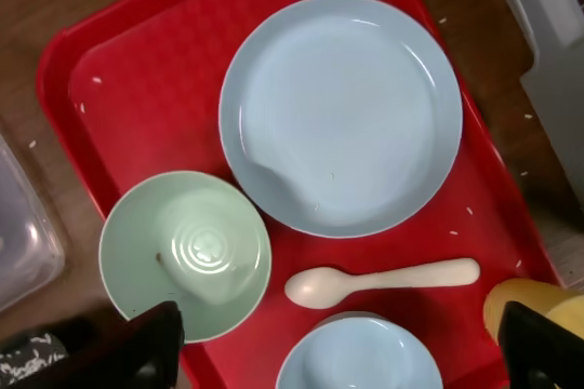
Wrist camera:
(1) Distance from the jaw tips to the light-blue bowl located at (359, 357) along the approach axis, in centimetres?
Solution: 12.9 cm
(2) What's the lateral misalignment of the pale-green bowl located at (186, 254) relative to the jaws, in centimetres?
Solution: 12.4 cm to the left
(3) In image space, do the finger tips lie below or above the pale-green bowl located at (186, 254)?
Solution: below
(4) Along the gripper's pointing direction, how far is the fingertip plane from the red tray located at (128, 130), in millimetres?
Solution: 205 mm
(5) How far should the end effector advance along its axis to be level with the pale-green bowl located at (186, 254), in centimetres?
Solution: 15.8 cm
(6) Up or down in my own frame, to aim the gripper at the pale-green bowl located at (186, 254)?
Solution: down
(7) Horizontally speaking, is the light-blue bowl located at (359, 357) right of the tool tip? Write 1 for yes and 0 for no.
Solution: 1
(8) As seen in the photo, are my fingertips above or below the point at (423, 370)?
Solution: above
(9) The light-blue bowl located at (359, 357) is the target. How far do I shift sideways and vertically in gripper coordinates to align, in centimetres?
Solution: 1.4 cm to the right, then 17.4 cm down
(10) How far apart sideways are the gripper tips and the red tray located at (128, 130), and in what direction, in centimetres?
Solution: 17.4 cm to the left
